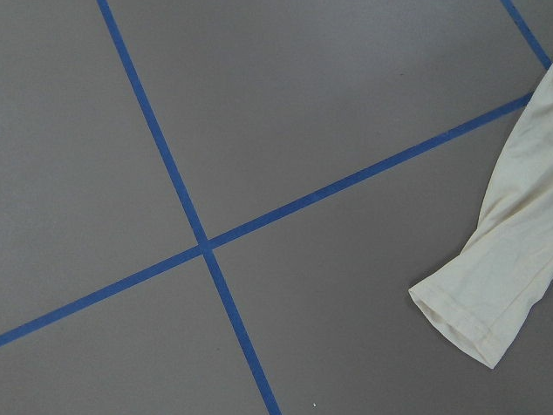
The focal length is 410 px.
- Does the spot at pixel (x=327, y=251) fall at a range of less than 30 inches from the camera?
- yes
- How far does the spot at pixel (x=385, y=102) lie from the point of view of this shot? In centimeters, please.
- 41.5 centimeters
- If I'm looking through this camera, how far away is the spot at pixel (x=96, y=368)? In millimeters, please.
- 370 millimeters
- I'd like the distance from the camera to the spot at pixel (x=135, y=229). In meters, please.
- 0.395 meters
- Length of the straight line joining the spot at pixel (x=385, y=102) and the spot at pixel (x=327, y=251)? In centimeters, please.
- 16.4 centimeters
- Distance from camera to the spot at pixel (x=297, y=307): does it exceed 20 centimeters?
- yes
